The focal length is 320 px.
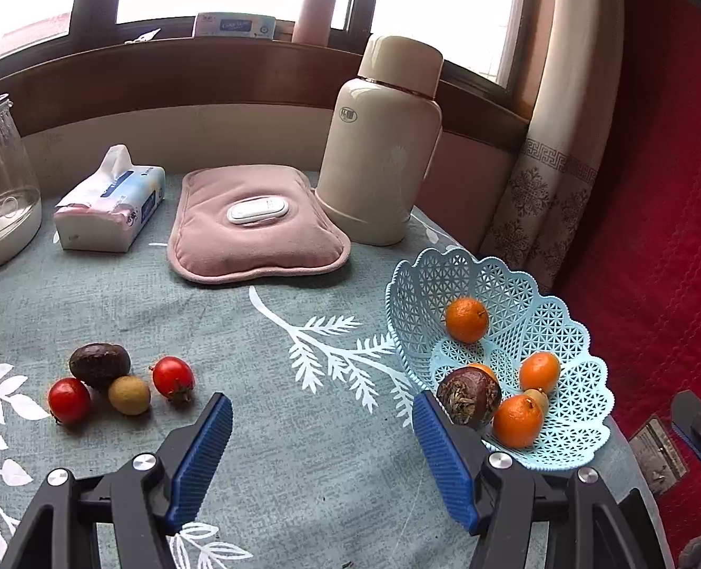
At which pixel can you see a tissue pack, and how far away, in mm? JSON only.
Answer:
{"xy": [112, 207], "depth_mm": 243}

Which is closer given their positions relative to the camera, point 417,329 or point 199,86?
point 417,329

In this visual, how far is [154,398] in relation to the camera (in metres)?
0.17

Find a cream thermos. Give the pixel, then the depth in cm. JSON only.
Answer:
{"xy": [380, 144], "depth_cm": 31.7}

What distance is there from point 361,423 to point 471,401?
7.1 cm

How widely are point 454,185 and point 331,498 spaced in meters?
0.78

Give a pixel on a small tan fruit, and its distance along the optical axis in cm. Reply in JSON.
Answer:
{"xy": [129, 395], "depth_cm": 14.7}

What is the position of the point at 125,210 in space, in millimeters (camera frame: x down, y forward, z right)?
(-78, 255, -216)

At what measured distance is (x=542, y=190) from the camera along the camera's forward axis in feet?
2.44

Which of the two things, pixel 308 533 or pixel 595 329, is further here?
pixel 595 329

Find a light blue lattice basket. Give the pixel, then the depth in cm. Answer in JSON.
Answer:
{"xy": [568, 333], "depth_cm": 26.4}

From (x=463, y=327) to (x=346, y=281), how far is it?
11.3 centimetres

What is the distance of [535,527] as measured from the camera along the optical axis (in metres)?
0.15

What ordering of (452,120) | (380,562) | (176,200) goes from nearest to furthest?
(380,562) < (176,200) < (452,120)

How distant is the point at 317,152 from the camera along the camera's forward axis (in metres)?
0.56

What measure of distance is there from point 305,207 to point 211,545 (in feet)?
0.96

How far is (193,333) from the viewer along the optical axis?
0.22 metres

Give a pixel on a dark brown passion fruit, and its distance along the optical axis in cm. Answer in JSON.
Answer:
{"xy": [467, 397], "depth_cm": 17.4}

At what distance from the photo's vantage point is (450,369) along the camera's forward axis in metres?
0.25

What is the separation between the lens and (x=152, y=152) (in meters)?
0.41

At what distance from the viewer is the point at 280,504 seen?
0.14 metres

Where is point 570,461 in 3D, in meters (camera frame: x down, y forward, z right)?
(0.108, 0.150, 0.145)
